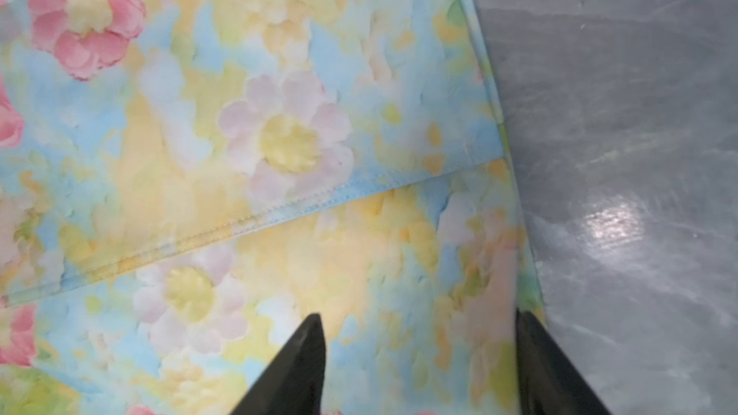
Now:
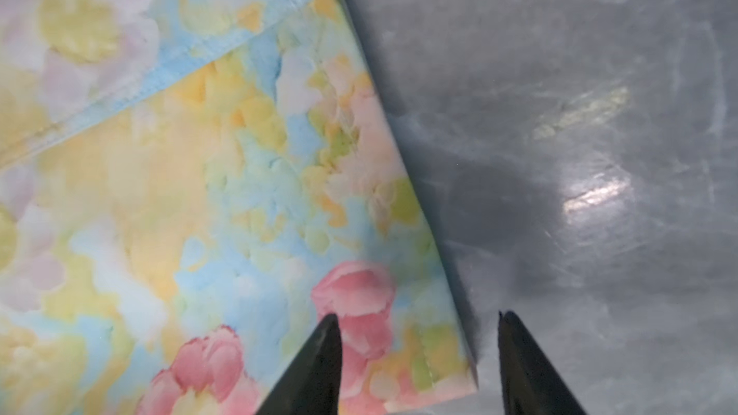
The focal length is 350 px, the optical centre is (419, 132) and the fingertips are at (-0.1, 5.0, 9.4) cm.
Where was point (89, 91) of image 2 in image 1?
[286, 194]
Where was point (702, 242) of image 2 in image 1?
out of view
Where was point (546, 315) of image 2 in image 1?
[654, 395]
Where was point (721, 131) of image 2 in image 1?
out of view
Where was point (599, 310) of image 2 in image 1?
[702, 399]
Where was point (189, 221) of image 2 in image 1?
[351, 302]
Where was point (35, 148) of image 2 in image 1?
[236, 233]
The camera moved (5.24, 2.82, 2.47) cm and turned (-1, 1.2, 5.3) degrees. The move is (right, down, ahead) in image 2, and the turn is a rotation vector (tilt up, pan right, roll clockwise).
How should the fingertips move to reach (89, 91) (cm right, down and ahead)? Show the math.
Match in image 1: (286, 194)
Lens distortion: small
Without the rotation = (286, 194) rotated by (1, -1.2, -5.3) degrees = (284, 201)
Disparity in x = 284 - 89 = 195 px
Pixels from centre = 284 - 419 = -135 px
Depth = (focal length * move right - pixels from centre * move ahead) / disparity = (350 * 5.24 - (-135) * 2.47) / 195 = (1834 - (-333.45)) / 195 = 2167.45 / 195 = 11.1 cm
Right of the camera = (x - centre x) * depth / focal length = (89 - 419) * 11.1 / 350 = -10.5 cm
Down from the camera = (y - centre y) * depth / focal length = (91 - 132) * 11.1 / 350 = -1.3 cm
From the fingertips = (right, down, depth) - fingertips = (-10.5, -1.3, 11.1) - (-0.1, 5.0, 9.4) = (-10.4, -6.3, 1.7) cm
Between the fingers? no
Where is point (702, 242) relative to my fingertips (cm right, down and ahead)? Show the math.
Match in image 1: out of view, so can't triangulate
Depth: about 9.4 cm
Right of the camera: about 7.7 cm
Down from the camera: about 2.8 cm
From the fingertips = (right, down, depth) - fingertips = (7.7, 2.8, 9.4) - (-0.1, 5.0, 9.4) = (7.8, -2.2, 0.0) cm
Between the fingers? no
